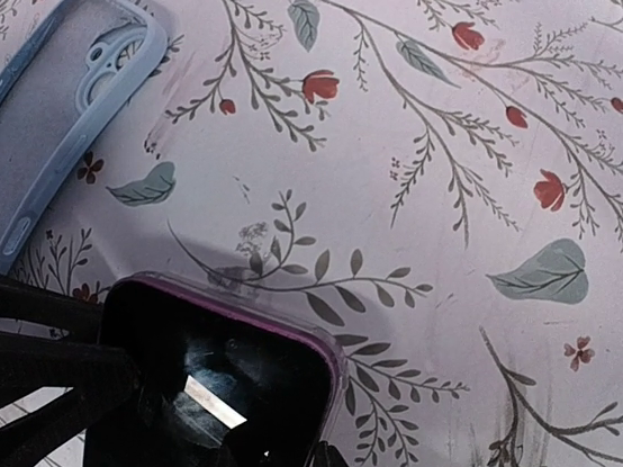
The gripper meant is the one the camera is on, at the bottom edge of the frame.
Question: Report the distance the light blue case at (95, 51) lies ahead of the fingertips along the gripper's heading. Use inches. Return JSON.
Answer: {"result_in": 3.7}

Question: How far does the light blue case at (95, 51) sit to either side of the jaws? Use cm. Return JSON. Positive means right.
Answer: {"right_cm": -7.1}

